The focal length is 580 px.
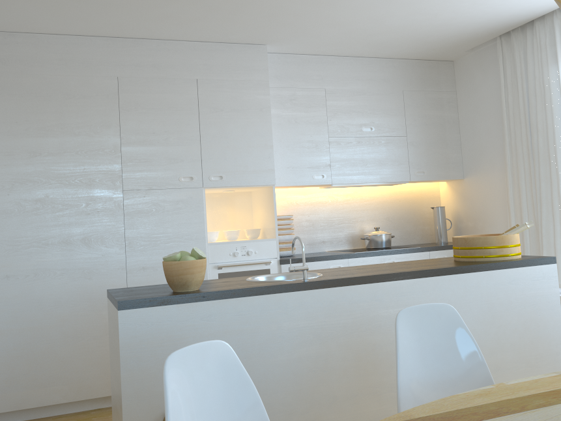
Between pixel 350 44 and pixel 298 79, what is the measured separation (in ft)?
1.74

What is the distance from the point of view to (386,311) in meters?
2.89

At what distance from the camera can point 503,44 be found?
192 inches

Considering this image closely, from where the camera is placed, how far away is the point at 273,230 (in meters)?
4.68

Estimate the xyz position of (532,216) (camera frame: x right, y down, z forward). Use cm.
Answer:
(202, 5, 469)

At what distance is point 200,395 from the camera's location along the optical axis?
165 centimetres

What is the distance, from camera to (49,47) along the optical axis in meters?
4.06

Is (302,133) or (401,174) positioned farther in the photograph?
(401,174)

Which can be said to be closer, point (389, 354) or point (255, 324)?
point (255, 324)

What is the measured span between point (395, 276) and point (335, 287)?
13.2 inches

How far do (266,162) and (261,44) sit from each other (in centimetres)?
97

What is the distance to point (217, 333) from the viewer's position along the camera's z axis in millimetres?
2581

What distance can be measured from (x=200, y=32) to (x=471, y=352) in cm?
309

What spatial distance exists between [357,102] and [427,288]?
2.58 m

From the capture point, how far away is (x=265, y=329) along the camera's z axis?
266cm

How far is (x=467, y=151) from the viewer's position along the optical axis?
547 cm

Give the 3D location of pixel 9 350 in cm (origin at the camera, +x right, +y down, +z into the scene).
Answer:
(-183, 94, 390)

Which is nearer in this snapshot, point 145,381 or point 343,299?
point 145,381

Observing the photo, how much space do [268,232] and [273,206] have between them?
0.27m

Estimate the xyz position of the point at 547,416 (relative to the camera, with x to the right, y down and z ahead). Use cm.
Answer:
(64, 49, 142)

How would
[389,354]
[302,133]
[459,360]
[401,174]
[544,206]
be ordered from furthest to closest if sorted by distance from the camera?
[401,174], [302,133], [544,206], [389,354], [459,360]

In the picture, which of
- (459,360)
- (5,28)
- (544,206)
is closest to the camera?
(459,360)

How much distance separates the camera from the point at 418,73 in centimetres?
542
